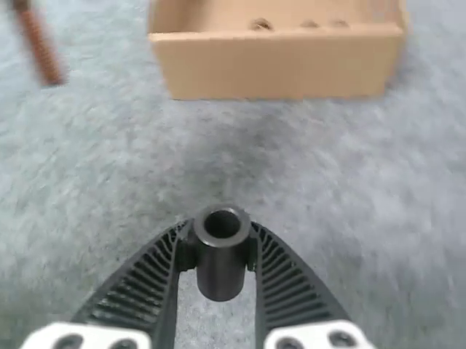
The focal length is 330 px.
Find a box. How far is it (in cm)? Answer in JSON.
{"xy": [277, 62], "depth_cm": 26.0}
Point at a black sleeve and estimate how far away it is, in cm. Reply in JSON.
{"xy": [220, 251], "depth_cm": 11.1}
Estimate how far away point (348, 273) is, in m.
0.220
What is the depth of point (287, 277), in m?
0.098
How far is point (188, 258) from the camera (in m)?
0.120
